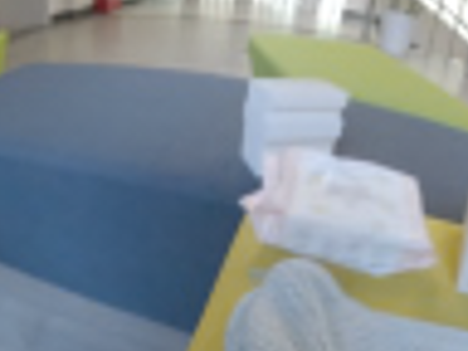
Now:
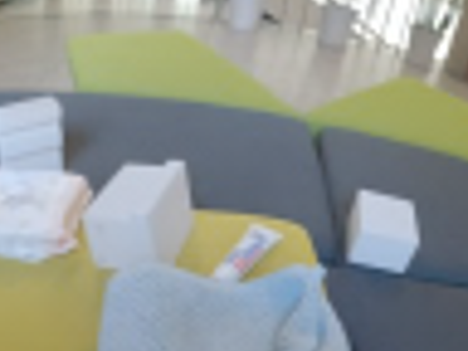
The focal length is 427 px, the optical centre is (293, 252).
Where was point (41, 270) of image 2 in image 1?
[392, 288]
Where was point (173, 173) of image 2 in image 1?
out of view
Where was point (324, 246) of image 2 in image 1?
out of view
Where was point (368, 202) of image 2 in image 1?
out of view
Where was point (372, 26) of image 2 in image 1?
out of view
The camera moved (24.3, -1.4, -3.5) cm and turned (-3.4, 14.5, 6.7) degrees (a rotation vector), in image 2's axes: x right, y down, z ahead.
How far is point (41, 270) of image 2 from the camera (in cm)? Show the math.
In image 1: (392, 288)
Lens distortion: too large to triangulate
Depth ≈ 36.8 cm
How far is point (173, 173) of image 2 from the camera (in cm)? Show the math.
In image 1: out of view, so can't triangulate
Depth ≈ 40.5 cm
